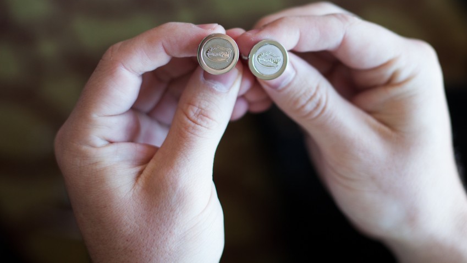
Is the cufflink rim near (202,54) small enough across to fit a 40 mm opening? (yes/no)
yes
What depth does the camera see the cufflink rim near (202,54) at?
Its depth is about 281 mm.
